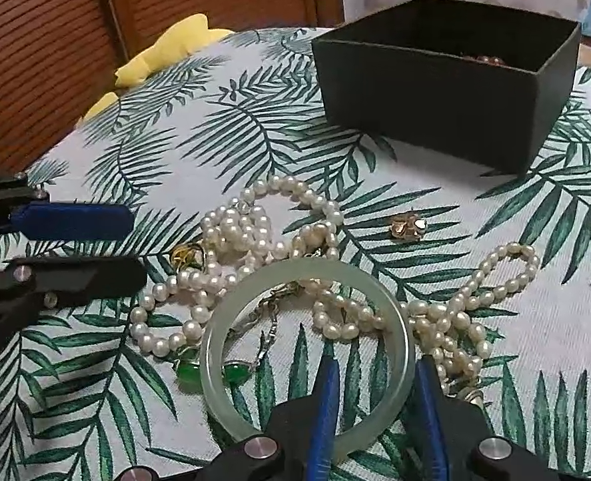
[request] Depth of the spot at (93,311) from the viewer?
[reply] 183 millimeters
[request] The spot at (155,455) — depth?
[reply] 125 millimeters
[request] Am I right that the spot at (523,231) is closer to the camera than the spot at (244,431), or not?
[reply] no
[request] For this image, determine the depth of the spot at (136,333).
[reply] 164 millimeters
